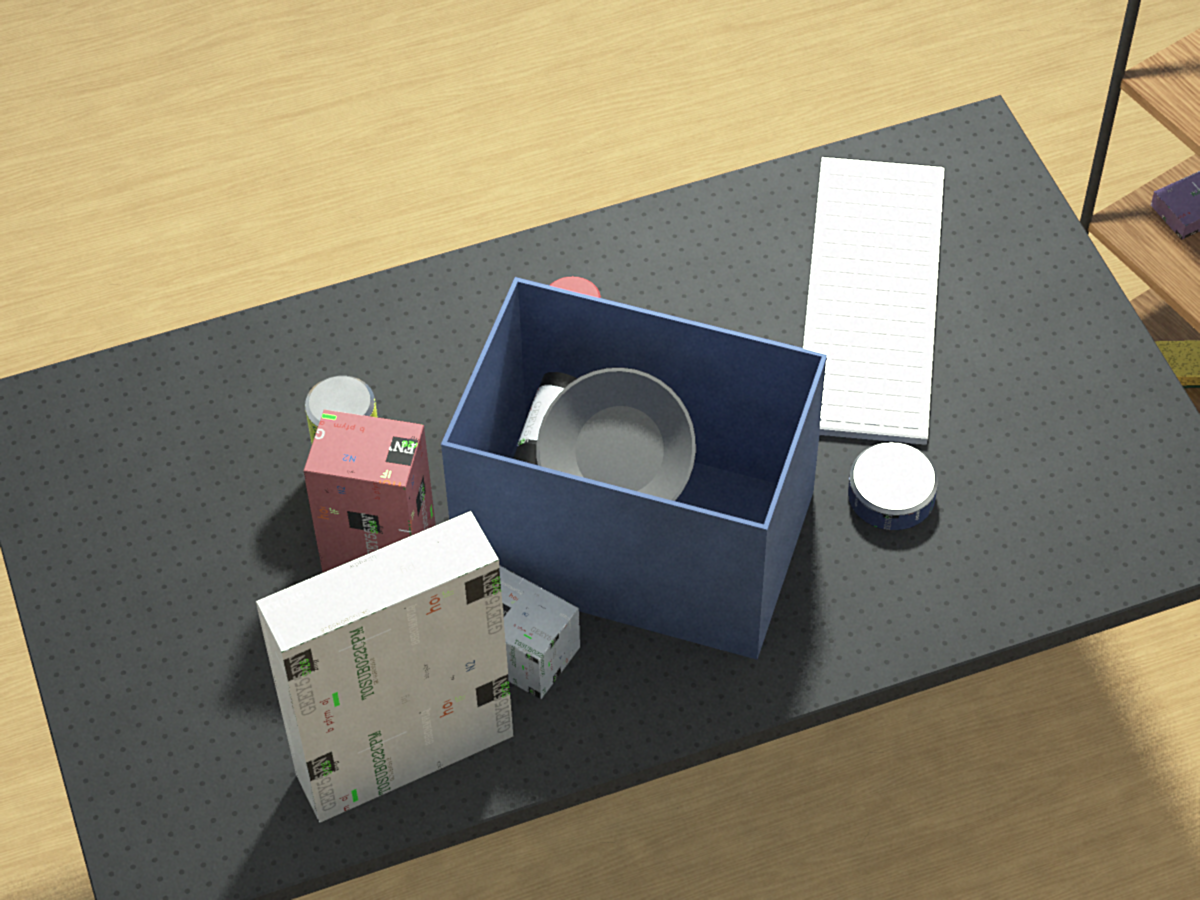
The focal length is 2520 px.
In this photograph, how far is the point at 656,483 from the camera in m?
2.320

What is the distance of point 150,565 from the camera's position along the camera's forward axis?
7.963 feet

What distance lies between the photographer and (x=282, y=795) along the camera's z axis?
7.487ft

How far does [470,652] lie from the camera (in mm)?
2163

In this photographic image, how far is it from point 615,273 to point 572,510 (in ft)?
1.466

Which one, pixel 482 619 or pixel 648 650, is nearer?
pixel 482 619

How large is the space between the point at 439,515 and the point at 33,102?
165.8 cm

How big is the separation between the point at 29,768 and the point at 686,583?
1.222m

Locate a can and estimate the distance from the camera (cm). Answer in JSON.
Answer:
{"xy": [892, 486], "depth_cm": 242.7}

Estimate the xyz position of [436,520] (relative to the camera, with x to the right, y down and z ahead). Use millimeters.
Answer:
(-159, 69, 2453)

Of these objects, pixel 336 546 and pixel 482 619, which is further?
pixel 336 546

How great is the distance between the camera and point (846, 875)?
3.076 m

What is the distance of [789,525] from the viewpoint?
7.670ft

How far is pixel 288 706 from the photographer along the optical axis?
2.129m

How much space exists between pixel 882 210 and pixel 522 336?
18.37 inches

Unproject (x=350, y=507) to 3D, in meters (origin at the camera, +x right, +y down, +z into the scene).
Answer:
(-0.228, 0.053, 2.311)

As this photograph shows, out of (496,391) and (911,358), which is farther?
(911,358)

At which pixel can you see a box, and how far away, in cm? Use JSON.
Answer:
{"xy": [366, 485], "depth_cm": 227.5}

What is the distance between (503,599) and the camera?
7.599 ft
